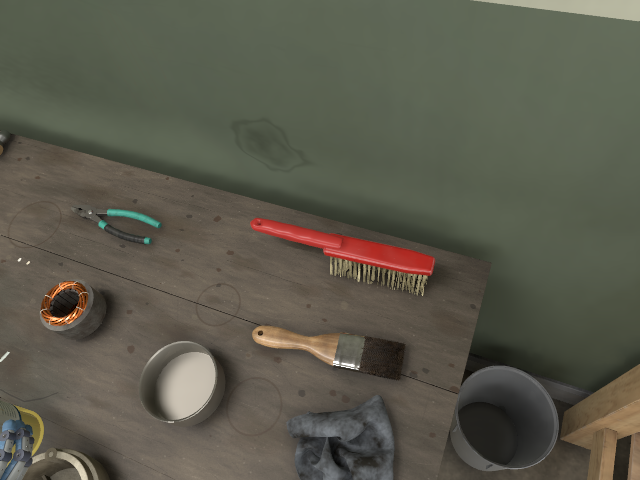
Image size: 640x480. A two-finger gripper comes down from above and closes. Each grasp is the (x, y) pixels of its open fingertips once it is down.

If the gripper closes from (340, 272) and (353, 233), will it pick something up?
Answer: Yes

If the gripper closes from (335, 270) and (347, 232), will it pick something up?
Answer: Yes

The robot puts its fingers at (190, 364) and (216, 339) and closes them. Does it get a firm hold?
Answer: Yes

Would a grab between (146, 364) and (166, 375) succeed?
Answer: Yes

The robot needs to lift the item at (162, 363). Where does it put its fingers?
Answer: [[144, 422], [166, 398]]

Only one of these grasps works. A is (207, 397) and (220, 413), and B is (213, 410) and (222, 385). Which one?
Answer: A

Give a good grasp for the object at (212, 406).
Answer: [[206, 396], [225, 408]]

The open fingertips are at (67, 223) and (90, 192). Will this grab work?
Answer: No

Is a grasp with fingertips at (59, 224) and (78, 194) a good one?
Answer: No

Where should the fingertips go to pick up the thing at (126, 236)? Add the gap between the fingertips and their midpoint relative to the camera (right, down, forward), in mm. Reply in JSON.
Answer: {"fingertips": [[101, 237], [121, 207]], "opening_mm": 67, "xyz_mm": [-370, -31, 880]}

